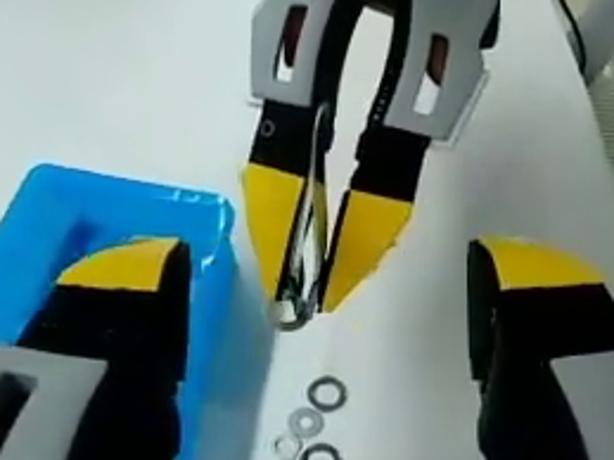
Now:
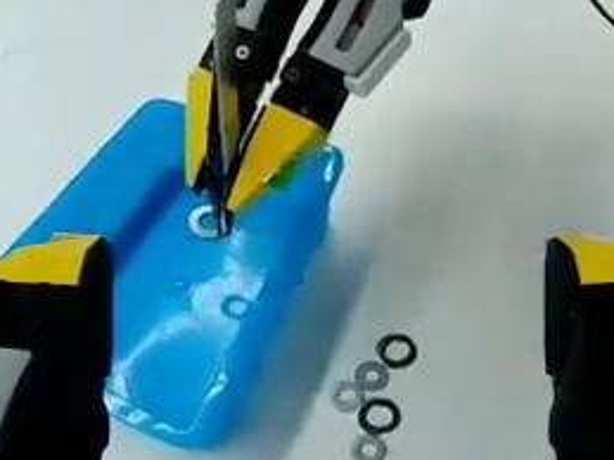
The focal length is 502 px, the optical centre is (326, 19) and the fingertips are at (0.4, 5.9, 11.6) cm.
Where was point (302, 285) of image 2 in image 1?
[223, 345]
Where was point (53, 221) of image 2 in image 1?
out of view
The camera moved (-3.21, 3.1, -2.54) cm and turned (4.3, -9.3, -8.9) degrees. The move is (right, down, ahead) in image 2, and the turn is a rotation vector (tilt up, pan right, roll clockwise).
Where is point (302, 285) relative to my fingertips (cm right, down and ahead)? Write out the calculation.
Match in image 1: (223, 345)
Lens distortion: too large to triangulate
Depth ≈ 23.3 cm
Right of the camera ≈ -1.2 cm
Down from the camera ≈ 13.7 cm
Offset = (right, down, depth) - fingertips = (-1.2, 13.7, 23.3) - (0.4, 5.9, 11.6) = (-1.6, 7.8, 11.7) cm
Between the fingers? no
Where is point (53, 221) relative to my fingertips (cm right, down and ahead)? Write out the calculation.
Match in image 1: out of view, so can't triangulate
Depth ≈ 20.4 cm
Right of the camera ≈ -13.3 cm
Down from the camera ≈ 9.8 cm
Offset = (right, down, depth) - fingertips = (-13.3, 9.8, 20.4) - (0.4, 5.9, 11.6) = (-13.7, 3.9, 8.8) cm
Between the fingers? no
